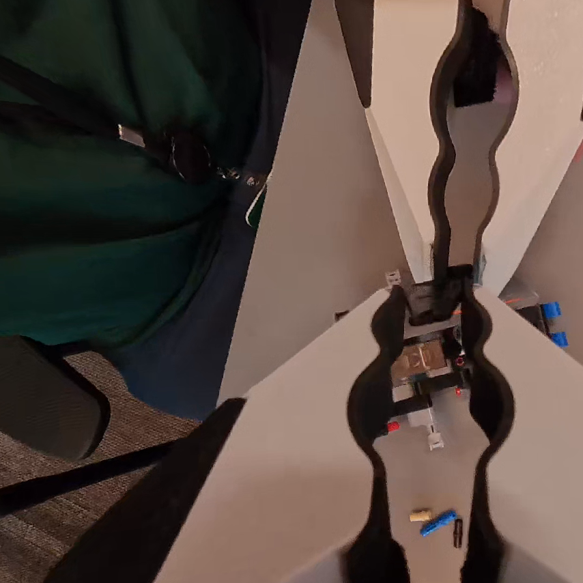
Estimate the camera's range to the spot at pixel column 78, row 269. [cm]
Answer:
Approximately 38.3 centimetres
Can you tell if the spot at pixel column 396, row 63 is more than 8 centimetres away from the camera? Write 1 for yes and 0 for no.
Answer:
1
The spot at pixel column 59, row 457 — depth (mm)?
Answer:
Approximately 540 millimetres
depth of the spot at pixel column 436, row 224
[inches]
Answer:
Approximately 6.4 inches
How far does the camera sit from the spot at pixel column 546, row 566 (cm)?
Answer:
Approximately 5.8 centimetres
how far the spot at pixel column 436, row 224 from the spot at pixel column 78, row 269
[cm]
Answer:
Approximately 27.7 centimetres
